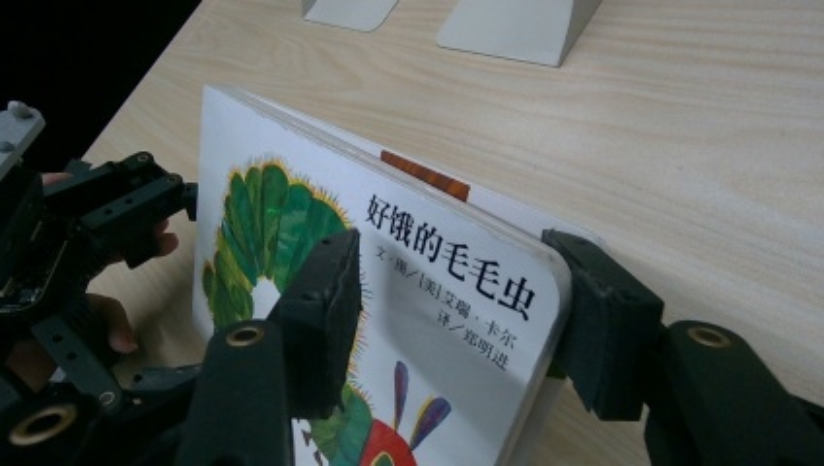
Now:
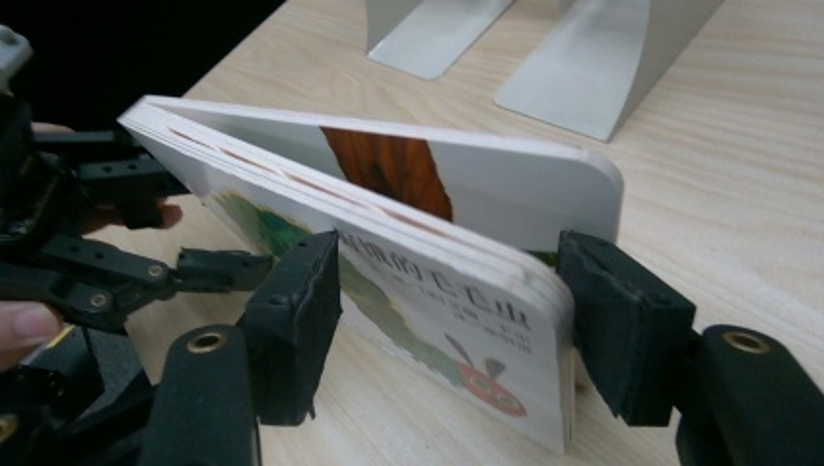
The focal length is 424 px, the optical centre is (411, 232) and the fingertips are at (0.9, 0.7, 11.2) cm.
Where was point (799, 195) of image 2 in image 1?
[775, 90]
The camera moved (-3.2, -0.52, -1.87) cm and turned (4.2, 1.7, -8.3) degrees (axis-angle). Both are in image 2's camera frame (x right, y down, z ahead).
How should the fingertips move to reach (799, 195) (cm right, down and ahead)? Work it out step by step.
In image 1: (775, 90)
Lens distortion: small
Corrected for the turn = (775, 90) rotated by (-4.2, -1.7, 8.3) degrees = (762, 177)
Shift in x = 762 − 799 = -37 px
Pixels from centre = 762 − 411 = 351 px
Depth = (focal length × move right − pixels from centre × move ahead) ÷ shift = (424 × (-3.2) − 351 × (-1.87)) ÷ (-37) = (-1356.8 − (-656.37)) ÷ (-37) = -700.43 ÷ (-37) = 18.9 cm
Right of the camera ≈ 17.5 cm
Down from the camera ≈ -1.7 cm
Offset = (right, down, depth) − fingertips = (17.5, -1.7, 18.9) − (0.9, 0.7, 11.2) = (16.6, -2.4, 7.7) cm
Between the fingers? no
